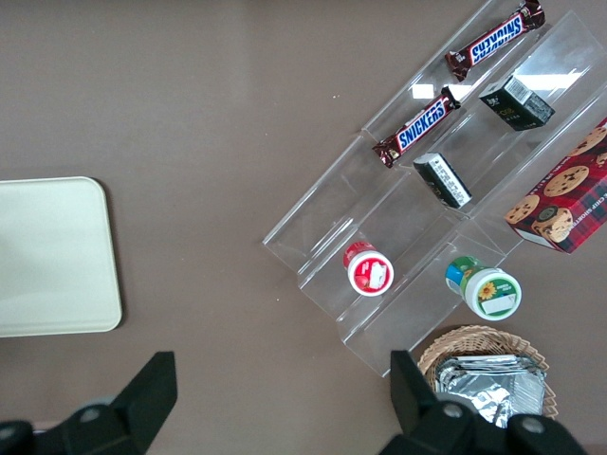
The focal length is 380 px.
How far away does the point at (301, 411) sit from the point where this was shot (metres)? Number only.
0.661
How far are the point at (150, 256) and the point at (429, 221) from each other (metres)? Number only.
0.457
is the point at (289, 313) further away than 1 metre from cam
no
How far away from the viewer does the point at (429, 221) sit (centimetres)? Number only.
60.0
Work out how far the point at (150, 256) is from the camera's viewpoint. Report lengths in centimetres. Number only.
62.2
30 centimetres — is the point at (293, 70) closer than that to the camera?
no
